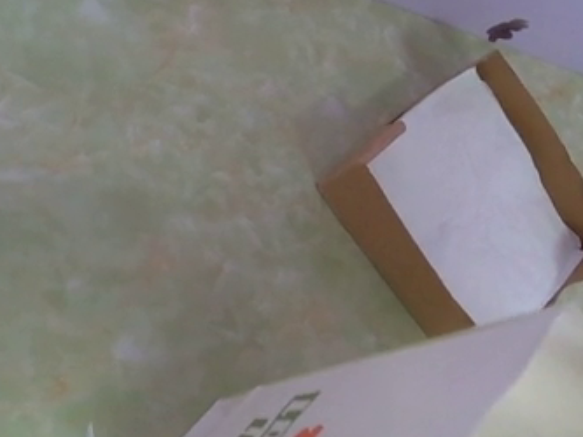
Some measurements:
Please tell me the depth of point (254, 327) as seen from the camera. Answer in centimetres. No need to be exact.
Relative to the camera, point (254, 327) sits at a depth of 45 cm.

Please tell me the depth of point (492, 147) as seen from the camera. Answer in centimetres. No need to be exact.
Relative to the camera, point (492, 147) sits at a depth of 59 cm.

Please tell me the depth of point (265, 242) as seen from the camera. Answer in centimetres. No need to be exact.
Relative to the camera, point (265, 242) sits at a depth of 48 cm.

